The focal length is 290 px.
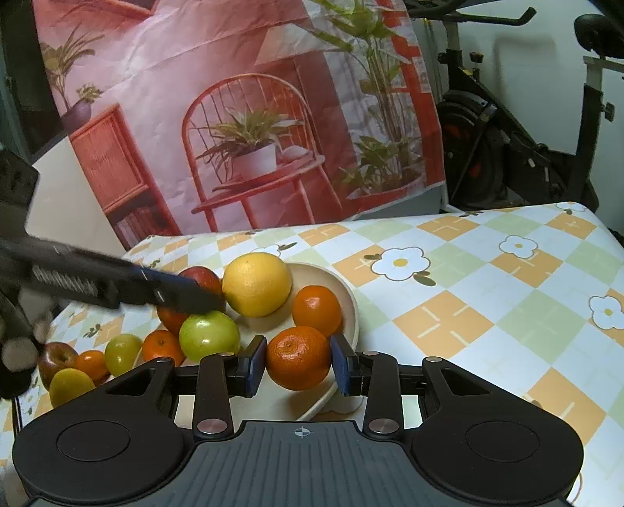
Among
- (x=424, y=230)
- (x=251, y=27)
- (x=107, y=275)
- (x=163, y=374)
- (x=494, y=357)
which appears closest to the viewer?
(x=163, y=374)

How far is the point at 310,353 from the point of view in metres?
0.125

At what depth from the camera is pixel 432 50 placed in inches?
31.91

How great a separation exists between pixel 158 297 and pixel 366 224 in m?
0.270

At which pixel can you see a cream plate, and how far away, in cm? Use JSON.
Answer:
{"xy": [349, 308], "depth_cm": 19.9}

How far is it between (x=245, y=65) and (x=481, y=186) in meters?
0.973

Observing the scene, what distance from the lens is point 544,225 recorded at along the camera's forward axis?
228 millimetres

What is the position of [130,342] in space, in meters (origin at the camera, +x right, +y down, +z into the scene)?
(-0.155, 0.064, 0.231)

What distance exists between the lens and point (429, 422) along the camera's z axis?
2.17 inches

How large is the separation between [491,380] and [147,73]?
987 millimetres

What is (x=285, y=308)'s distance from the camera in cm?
25.0

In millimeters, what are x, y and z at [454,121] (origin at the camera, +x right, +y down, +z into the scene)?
(609, -596, 908)

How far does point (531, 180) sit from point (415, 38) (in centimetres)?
65.4

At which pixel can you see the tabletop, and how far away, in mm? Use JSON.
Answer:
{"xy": [487, 273], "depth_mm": 209}

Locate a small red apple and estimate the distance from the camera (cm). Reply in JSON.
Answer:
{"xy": [57, 357], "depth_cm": 23.1}

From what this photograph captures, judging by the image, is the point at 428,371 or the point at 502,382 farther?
the point at 502,382

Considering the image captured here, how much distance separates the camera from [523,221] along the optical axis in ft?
0.812

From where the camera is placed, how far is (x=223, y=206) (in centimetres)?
88.9

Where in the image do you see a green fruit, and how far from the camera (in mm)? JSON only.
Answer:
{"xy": [121, 352], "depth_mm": 221}

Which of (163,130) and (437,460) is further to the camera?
(163,130)

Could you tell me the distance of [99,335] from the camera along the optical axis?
0.339 meters

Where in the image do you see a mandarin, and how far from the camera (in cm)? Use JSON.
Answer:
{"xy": [298, 357], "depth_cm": 12.3}
